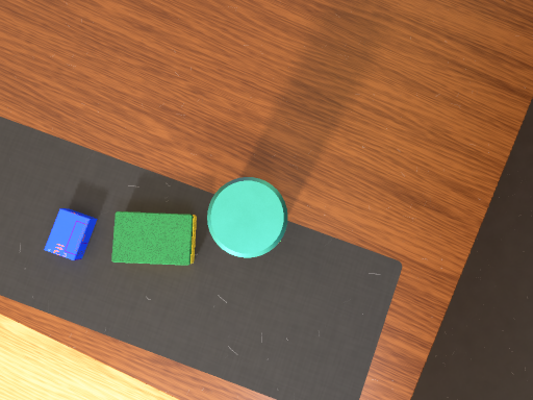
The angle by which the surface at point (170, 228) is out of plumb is 90 deg.
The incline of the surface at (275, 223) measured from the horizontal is 0 deg.
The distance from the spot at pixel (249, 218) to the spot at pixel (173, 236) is 13 cm.
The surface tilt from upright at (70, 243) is 90 deg.
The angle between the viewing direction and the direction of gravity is 4 deg.
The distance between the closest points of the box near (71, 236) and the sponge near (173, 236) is 3 cm.
